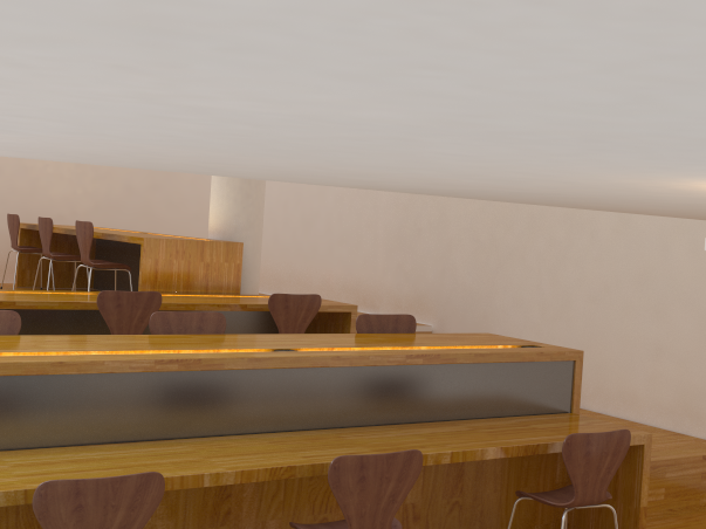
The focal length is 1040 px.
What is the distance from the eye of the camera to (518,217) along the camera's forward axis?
7768mm

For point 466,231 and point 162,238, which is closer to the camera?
point 162,238

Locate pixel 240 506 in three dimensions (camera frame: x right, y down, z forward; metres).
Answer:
(-0.44, 0.96, 4.18)

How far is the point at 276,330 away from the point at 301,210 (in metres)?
2.95

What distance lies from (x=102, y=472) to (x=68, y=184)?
759cm

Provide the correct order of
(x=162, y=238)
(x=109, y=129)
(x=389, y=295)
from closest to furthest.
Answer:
(x=109, y=129) → (x=162, y=238) → (x=389, y=295)

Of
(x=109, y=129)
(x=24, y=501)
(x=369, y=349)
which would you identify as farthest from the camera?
(x=369, y=349)

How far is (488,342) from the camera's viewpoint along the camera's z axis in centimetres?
534

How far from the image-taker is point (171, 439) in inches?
160

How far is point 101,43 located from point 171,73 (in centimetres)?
9

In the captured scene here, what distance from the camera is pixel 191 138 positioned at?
1.10m

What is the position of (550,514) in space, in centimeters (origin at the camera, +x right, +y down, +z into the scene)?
(98, 123, 510)

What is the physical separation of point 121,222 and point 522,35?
10.8 meters

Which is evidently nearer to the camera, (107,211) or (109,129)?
(109,129)

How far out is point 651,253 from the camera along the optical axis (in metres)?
6.66

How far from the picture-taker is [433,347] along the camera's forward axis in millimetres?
4992

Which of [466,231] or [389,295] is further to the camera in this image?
[389,295]

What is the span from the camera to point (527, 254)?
7.67 metres

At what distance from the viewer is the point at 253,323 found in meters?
7.70

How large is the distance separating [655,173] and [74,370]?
3044 millimetres

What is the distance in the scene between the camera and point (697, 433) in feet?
20.7

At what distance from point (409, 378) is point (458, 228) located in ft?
12.7

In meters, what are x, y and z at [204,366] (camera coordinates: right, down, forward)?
(-0.58, 0.40, 4.10)
